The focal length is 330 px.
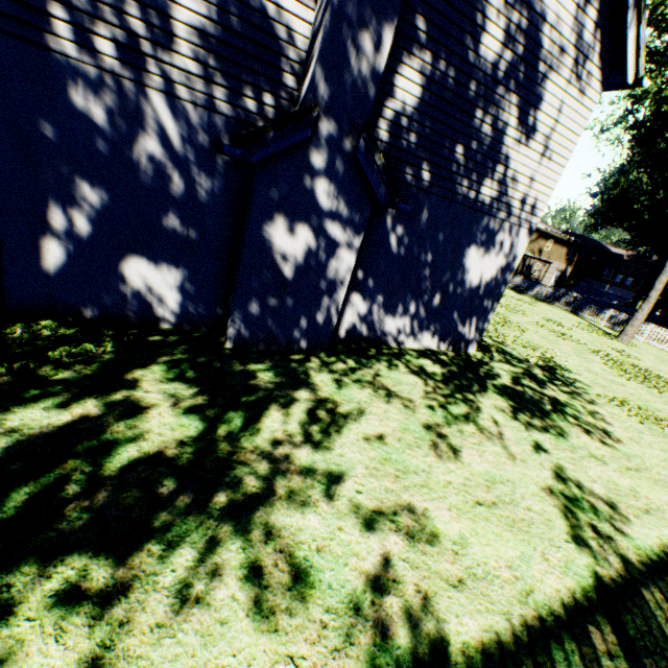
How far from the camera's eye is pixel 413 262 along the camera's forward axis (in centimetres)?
746

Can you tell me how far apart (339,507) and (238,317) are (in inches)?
139

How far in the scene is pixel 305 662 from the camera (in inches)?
90.4

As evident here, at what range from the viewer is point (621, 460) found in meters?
6.25

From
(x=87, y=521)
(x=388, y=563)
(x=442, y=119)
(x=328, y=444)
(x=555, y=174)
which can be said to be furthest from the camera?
(x=555, y=174)

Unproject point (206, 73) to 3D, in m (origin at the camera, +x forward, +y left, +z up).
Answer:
(4.62, 1.77, 3.61)

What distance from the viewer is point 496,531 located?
3832 mm

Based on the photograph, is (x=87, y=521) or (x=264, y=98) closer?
(x=87, y=521)

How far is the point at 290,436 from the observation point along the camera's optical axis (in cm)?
430

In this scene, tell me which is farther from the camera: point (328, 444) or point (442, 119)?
point (442, 119)

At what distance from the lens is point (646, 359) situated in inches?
659

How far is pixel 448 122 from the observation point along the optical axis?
6.30 meters

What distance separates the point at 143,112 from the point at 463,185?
591cm

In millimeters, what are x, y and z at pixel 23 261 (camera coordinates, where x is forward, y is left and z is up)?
(4770, 4434, 1036)

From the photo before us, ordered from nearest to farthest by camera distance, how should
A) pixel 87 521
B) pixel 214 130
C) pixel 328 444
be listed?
pixel 87 521, pixel 328 444, pixel 214 130

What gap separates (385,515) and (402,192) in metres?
5.66

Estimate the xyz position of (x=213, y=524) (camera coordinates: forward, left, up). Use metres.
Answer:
(2.98, 1.08, -1.70)

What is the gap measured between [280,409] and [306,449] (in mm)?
802

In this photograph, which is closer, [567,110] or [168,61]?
[168,61]

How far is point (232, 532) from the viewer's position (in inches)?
117

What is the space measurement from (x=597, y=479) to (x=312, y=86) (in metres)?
7.46

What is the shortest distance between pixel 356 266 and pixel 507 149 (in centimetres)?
409

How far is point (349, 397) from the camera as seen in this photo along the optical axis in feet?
18.3
